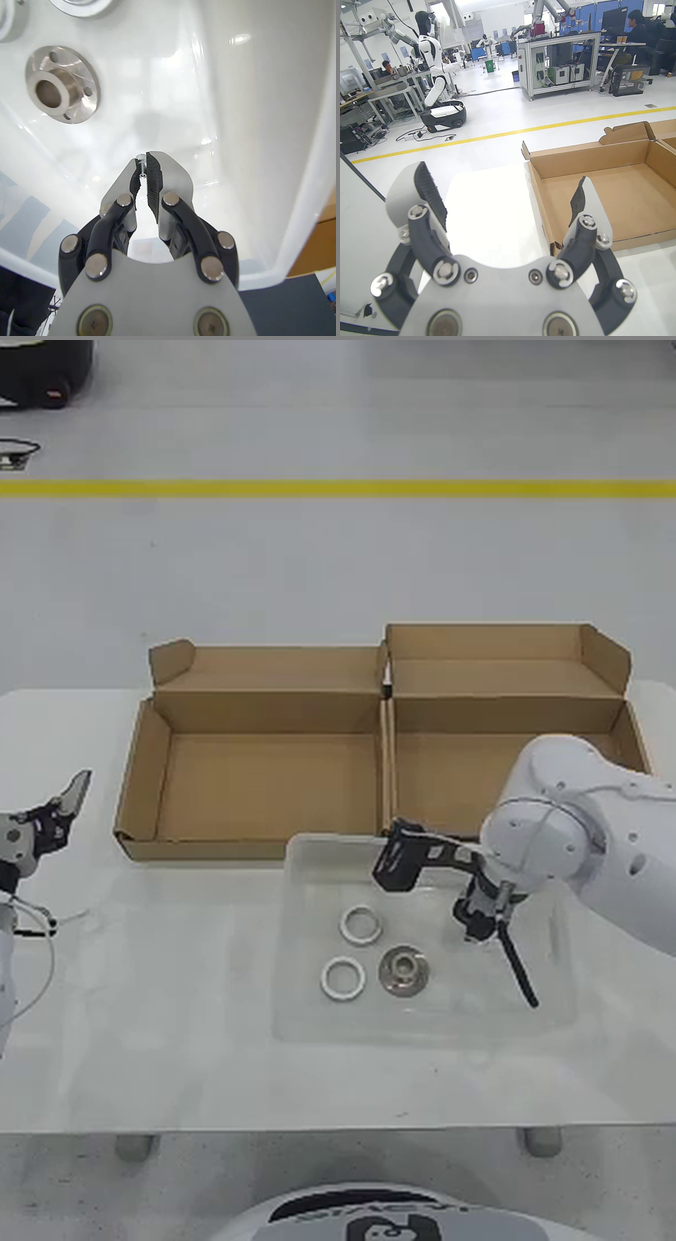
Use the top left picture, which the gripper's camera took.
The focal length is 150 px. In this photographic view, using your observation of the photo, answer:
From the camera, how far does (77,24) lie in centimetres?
8.7

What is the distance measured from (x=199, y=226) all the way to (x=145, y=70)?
0.355ft

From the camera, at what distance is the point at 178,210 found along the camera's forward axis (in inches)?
3.25

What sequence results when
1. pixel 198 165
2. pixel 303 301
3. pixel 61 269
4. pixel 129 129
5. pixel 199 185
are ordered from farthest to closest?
pixel 303 301
pixel 199 185
pixel 198 165
pixel 129 129
pixel 61 269

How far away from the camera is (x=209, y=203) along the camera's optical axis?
20.3 cm

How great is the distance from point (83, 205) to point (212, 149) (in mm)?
190

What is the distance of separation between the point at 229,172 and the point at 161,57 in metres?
0.13

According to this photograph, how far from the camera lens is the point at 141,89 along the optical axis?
116mm

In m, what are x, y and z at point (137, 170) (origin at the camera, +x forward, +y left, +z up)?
(0.114, 0.024, -0.002)

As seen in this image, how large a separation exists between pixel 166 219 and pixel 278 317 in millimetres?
960

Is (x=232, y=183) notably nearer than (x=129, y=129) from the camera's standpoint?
No

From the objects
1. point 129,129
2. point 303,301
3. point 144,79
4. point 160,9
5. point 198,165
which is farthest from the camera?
point 303,301

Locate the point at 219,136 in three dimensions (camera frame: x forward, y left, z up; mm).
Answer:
(143, -46, 29)

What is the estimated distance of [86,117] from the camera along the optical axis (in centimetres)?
12.2

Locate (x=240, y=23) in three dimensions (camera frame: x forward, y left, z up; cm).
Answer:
(8.8, -4.5, 8.8)

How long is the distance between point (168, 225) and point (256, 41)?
0.12 meters

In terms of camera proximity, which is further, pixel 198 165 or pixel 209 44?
pixel 198 165

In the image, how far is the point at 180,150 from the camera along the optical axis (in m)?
0.15

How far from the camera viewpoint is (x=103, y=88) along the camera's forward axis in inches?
4.49

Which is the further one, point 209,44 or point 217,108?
point 217,108

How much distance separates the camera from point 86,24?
0.09m

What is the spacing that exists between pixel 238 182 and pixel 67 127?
0.609 feet

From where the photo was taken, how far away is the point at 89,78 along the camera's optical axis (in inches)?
4.05
